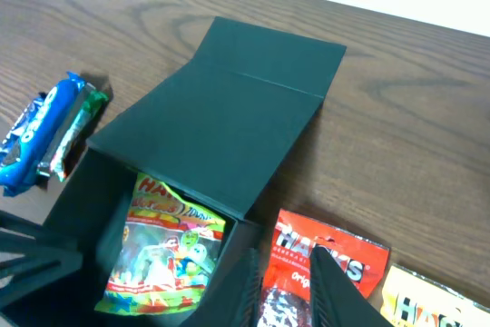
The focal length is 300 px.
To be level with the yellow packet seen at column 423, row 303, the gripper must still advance 11.4 cm.
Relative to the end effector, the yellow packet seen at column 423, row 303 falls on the right.
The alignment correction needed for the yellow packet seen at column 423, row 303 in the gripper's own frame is 12.7 cm right and 15.3 cm down.
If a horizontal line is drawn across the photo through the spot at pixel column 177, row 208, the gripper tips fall below it.
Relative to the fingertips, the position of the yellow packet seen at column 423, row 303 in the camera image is lower.
